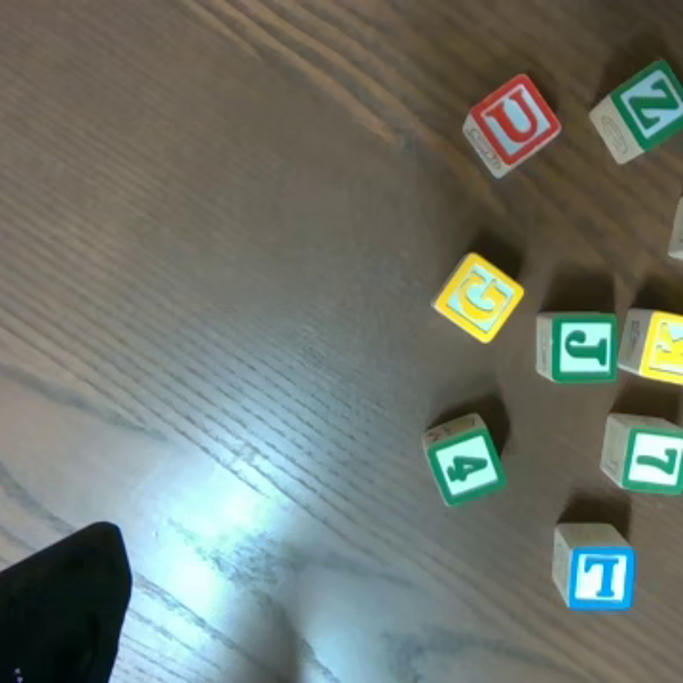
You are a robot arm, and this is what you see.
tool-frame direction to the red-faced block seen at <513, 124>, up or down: Up.
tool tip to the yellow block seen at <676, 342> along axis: 0.18 meters.
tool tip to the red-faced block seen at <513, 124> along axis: 0.21 meters.
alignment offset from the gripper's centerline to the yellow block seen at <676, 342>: 0.11 meters right; 0.05 meters down.
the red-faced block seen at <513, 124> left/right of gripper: Right.
